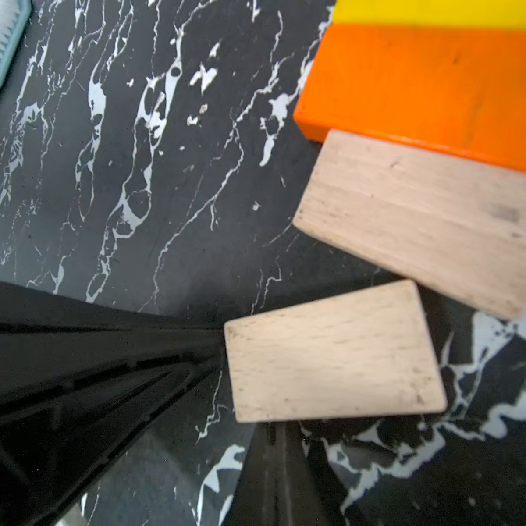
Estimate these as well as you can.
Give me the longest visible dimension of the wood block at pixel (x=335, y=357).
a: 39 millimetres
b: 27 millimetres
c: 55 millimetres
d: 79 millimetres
c

